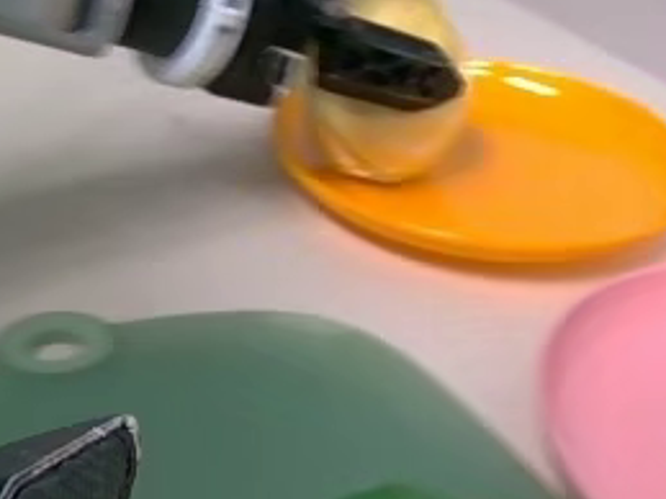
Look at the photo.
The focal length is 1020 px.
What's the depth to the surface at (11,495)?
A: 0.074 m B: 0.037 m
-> A
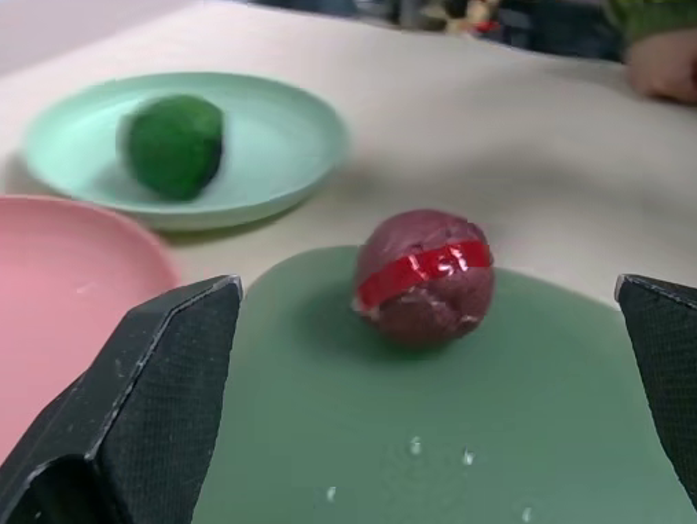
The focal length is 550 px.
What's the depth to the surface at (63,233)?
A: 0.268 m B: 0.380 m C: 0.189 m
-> A
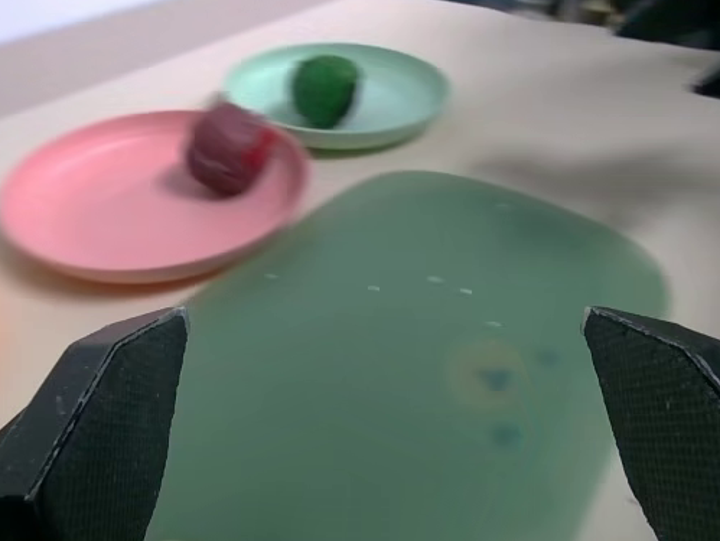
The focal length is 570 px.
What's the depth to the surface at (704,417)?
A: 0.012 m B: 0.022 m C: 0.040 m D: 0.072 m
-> D
